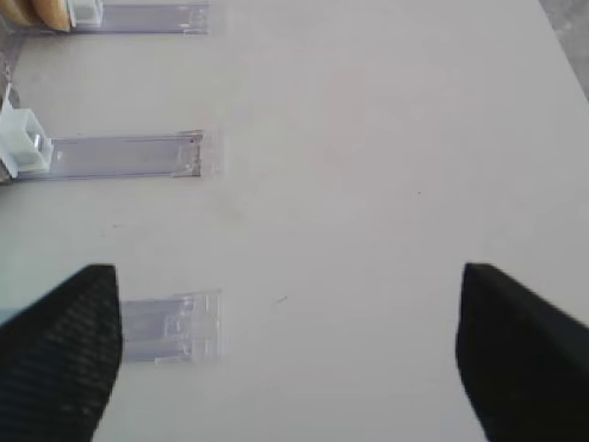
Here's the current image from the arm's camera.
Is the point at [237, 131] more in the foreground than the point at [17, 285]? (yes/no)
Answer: no
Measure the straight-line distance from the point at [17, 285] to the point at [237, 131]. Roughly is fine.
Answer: 15 cm
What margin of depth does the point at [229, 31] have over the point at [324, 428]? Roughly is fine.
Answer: 14 cm
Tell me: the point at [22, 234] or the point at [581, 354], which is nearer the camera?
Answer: the point at [581, 354]
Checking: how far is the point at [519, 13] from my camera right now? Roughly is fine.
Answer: 45 cm
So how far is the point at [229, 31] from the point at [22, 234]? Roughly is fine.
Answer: 21 cm
